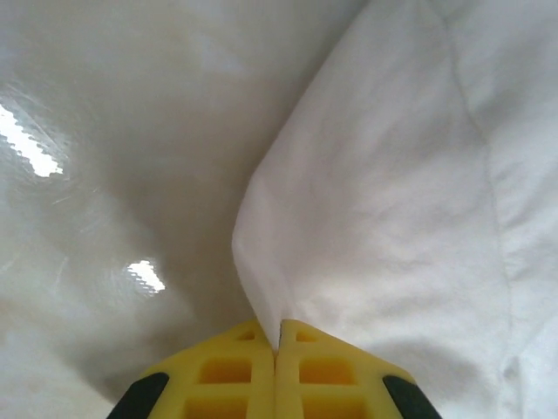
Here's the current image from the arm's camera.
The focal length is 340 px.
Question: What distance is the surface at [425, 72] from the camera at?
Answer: About 8.8 cm.

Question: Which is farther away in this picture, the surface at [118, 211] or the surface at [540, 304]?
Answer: The surface at [540, 304].

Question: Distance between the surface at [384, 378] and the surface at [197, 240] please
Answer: About 5.5 cm.

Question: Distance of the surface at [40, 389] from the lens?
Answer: About 9.9 cm.

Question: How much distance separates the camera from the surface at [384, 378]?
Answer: About 6.3 cm.

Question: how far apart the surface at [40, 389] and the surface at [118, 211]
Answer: About 6.3 cm.

